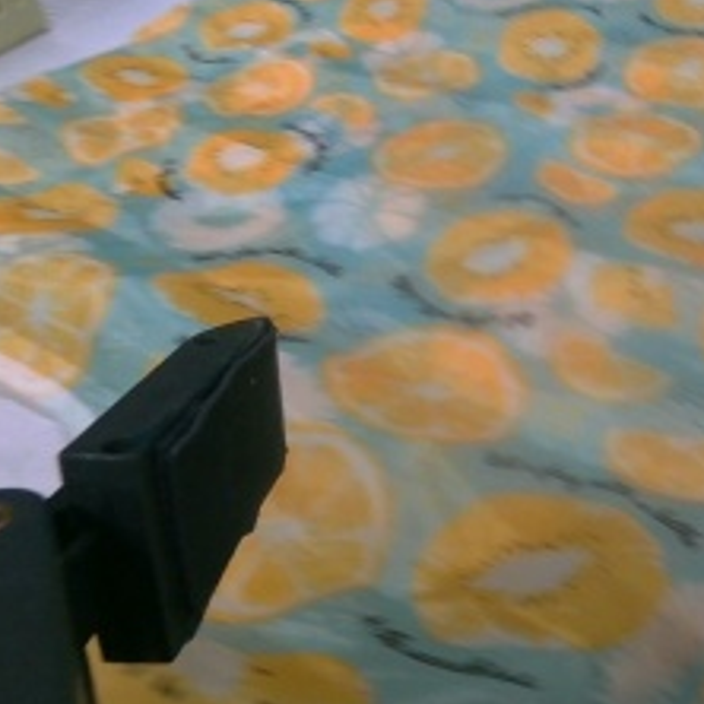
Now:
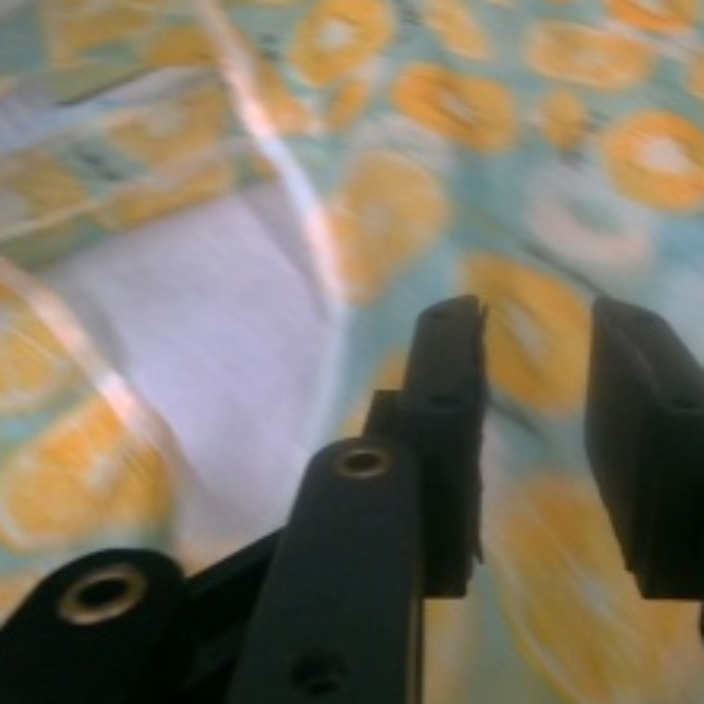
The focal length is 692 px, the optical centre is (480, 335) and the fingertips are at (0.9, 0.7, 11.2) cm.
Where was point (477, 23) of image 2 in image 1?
[3, 150]
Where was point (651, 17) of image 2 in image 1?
[149, 87]
